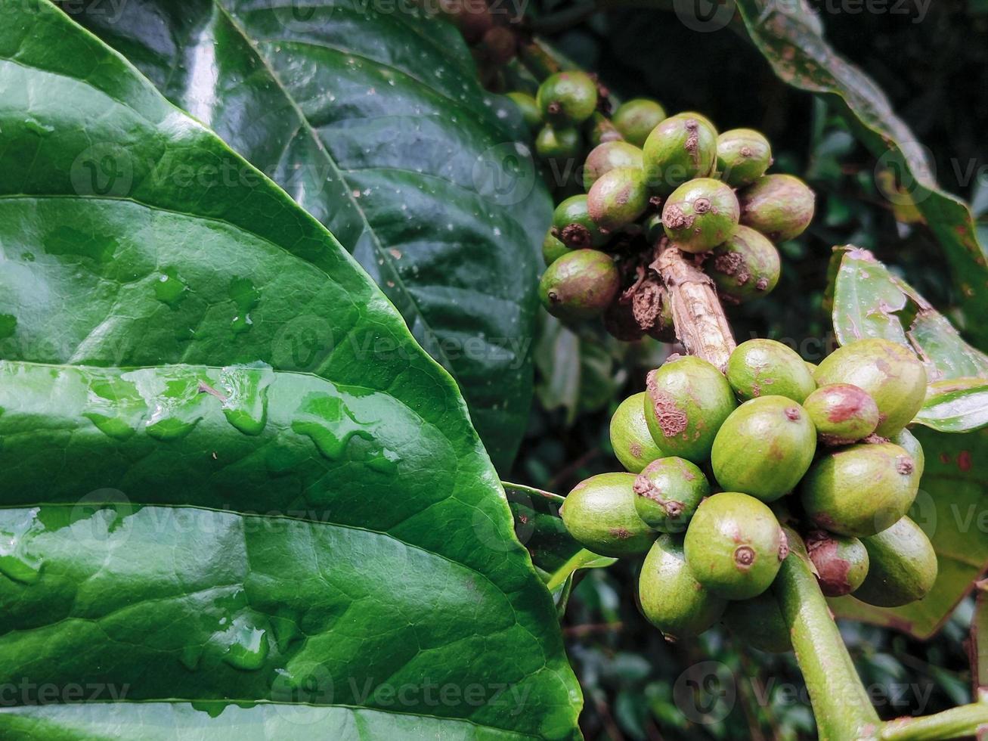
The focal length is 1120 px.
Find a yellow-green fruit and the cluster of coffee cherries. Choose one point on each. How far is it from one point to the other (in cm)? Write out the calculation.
Yellow-green fruit: pixel (879, 379), depth ≈ 14.1 cm
Cluster of coffee cherries: pixel (763, 484), depth ≈ 13.5 cm
Difference in the image plane ≈ 2.0 cm
Depth difference = 14.1 − 13.5 = 0.6 cm
Total distance = √(difference in the image plane² + depth difference²) = √(2.0² + 0.6²) = 2.1 cm
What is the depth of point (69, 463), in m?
0.14
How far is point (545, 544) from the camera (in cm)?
17.4
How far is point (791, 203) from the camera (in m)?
0.18
